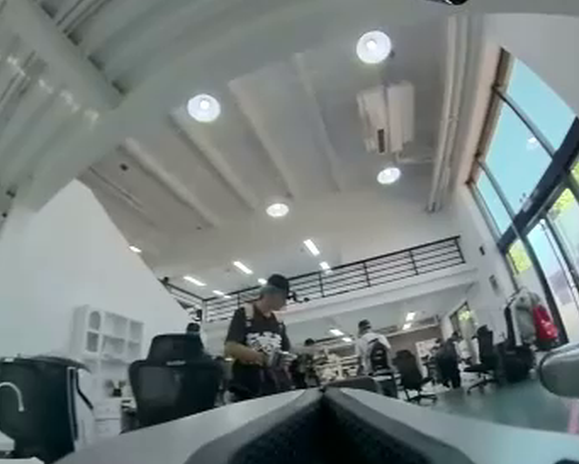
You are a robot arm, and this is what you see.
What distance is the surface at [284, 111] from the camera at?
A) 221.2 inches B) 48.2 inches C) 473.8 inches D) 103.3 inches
A

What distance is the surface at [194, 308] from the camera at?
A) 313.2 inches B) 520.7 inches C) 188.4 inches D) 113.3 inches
A

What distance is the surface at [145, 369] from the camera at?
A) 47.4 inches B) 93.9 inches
A

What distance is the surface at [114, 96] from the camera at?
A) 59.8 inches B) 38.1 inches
A

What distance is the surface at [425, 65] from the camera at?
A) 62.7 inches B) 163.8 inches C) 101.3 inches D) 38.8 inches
B

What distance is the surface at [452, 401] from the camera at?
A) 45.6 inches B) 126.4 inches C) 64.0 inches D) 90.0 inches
B

